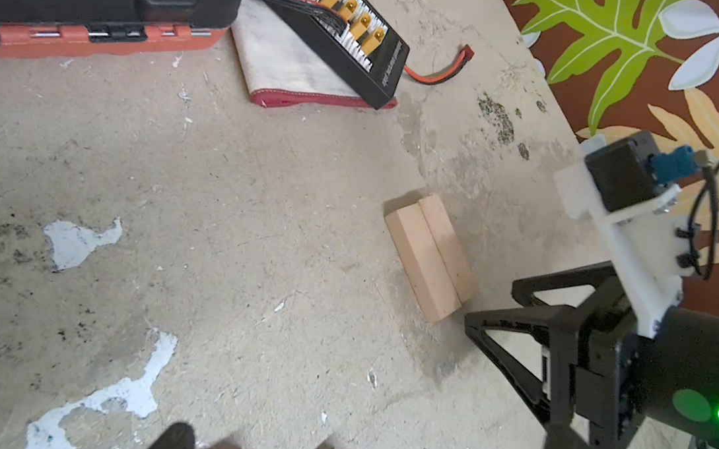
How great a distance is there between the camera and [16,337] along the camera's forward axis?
18.3cm

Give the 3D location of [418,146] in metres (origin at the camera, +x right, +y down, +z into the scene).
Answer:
(0.049, -0.061, 0.365)

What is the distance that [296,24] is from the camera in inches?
11.92

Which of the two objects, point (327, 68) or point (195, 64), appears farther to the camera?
point (327, 68)

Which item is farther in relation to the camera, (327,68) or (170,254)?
(327,68)

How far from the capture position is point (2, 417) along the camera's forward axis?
0.174m

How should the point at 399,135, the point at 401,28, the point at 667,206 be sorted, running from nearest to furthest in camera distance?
the point at 667,206 < the point at 399,135 < the point at 401,28

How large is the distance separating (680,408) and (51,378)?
0.279 metres

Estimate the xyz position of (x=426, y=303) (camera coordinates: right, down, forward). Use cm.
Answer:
(4.6, 4.9, 30.5)

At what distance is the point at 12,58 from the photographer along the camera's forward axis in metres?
0.212

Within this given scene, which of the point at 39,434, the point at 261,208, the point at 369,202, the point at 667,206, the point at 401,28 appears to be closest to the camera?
the point at 39,434

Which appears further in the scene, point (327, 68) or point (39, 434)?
point (327, 68)

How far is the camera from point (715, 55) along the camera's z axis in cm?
48.7

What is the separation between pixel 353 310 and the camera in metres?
0.278

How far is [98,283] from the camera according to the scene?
0.204 m

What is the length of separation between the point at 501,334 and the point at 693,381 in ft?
0.459

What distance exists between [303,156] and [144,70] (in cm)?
10.2

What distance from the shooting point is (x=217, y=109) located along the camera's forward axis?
267mm

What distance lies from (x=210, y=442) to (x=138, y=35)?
18.6 cm

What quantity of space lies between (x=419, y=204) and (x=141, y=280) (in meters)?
0.185

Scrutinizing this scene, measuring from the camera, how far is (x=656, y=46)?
1.723 ft

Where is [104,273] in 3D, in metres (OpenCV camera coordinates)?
(-0.116, 0.020, 0.207)

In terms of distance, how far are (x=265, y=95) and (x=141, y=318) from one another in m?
0.138
